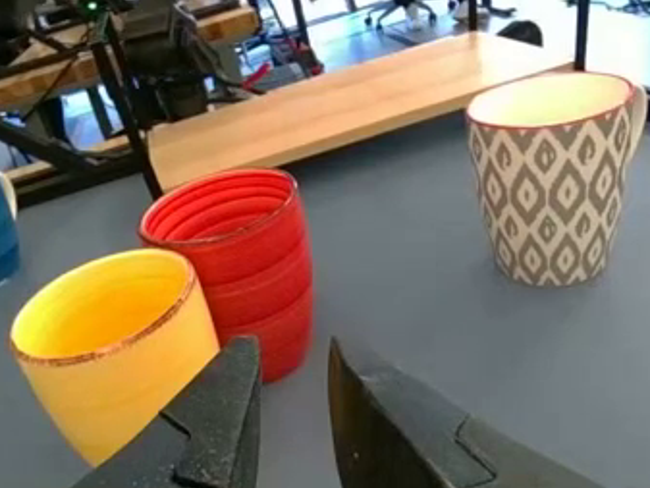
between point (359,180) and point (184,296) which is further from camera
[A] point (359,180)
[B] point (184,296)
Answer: A
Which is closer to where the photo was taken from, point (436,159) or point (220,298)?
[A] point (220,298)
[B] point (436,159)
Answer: A
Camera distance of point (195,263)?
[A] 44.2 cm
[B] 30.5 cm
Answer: B
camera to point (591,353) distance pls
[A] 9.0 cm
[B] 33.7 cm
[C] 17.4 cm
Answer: B
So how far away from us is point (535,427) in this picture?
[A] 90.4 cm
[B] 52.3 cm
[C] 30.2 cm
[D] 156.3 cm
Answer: C
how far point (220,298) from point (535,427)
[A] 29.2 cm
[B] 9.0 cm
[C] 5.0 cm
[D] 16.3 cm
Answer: D
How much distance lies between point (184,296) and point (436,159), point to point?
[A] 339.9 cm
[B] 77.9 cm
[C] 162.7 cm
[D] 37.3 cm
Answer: D
